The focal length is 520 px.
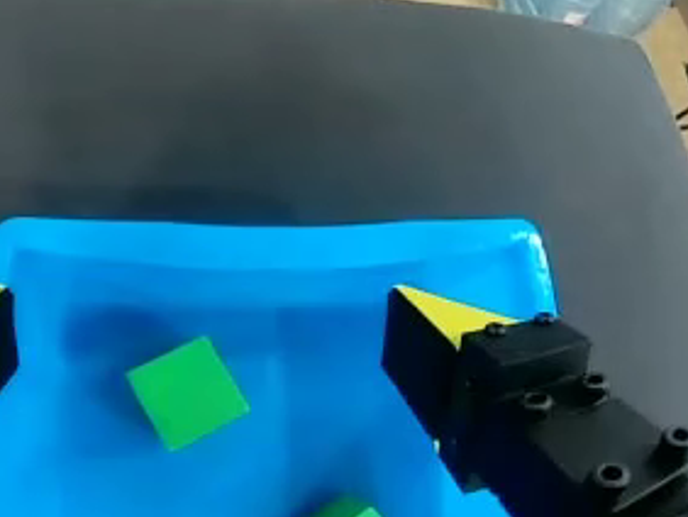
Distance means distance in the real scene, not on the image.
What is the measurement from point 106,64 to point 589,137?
0.283 m

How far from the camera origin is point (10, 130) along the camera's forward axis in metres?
0.193

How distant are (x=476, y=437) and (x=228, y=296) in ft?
0.420

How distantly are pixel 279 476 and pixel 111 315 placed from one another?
0.296 feet

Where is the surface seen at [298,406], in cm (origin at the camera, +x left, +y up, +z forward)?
(1.5, -5.8, 19.7)

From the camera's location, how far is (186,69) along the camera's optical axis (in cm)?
22.8

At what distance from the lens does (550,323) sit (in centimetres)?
9.3

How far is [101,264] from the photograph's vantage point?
0.421ft

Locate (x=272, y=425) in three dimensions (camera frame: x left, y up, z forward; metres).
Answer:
(0.024, -0.066, 0.192)

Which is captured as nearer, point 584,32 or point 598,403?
point 598,403

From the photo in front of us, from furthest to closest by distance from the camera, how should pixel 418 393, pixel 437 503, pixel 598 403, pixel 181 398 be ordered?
pixel 437 503 → pixel 181 398 → pixel 418 393 → pixel 598 403

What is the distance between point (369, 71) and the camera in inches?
10.18

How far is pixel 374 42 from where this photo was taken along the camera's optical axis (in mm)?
266

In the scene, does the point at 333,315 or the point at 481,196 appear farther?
the point at 481,196

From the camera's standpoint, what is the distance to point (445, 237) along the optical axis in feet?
0.514

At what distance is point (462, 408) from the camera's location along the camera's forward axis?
8.8cm

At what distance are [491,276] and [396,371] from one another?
0.072 metres

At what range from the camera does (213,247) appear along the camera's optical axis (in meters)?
0.135

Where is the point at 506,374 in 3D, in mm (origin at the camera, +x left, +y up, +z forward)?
(-26, -20, 79)

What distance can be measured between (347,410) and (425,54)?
193 mm

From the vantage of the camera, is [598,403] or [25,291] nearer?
[598,403]

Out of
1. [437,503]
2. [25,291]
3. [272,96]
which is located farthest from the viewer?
[272,96]

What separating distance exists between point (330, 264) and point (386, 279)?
4.4 cm
